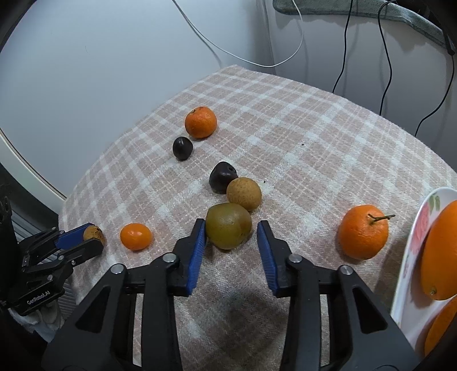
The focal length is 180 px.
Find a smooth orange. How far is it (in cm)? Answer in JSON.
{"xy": [137, 236], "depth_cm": 12.5}
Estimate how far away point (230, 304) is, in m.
0.097
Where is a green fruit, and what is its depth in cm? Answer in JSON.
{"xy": [229, 223], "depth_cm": 10.8}
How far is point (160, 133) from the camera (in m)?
0.234
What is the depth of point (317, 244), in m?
0.110
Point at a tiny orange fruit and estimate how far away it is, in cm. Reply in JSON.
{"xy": [200, 123], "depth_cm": 18.6}
